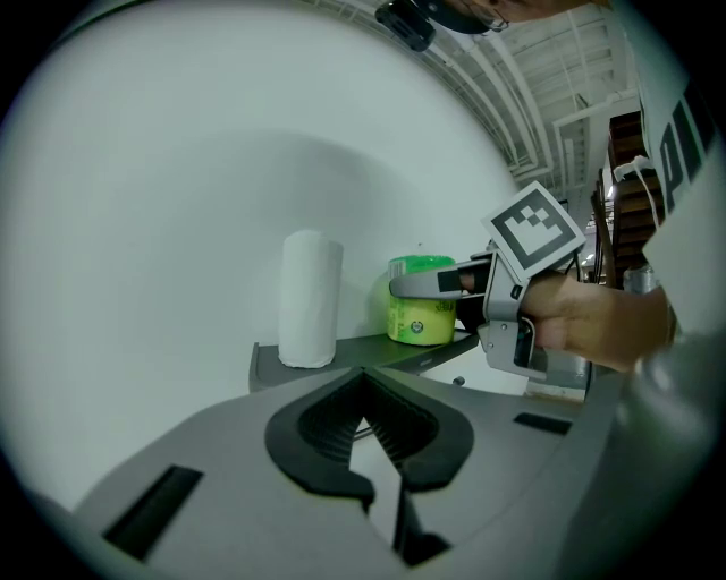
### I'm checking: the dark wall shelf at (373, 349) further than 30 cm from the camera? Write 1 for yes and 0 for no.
0

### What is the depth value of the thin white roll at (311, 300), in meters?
0.123 m.

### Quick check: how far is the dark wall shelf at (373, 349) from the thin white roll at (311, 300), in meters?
0.088 m.

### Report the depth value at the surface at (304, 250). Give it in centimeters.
12.3 cm.

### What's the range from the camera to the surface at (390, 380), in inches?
3.5 in.

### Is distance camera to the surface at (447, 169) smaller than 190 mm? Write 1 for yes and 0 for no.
0

